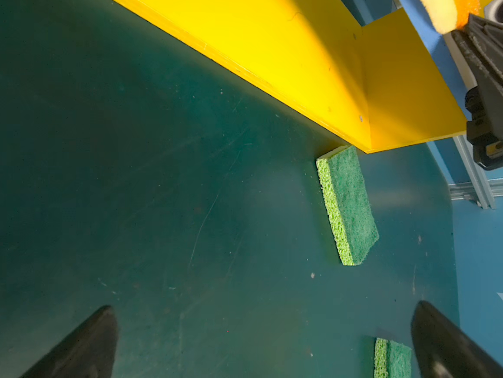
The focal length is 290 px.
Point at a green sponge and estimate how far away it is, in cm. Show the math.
Location: (338, 166)
Edge pixels: (333, 150), (363, 260)
Size in pixels = √((363 − 333)² + (260 − 150)²) = 114 px
Physical size ≈ 11.8 cm
Depth = focal length × physical size / size in pixels = 290 × 11.8 / 114 = 30.0 cm
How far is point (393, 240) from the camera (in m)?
0.451
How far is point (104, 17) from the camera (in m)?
0.173
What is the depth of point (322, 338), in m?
0.276
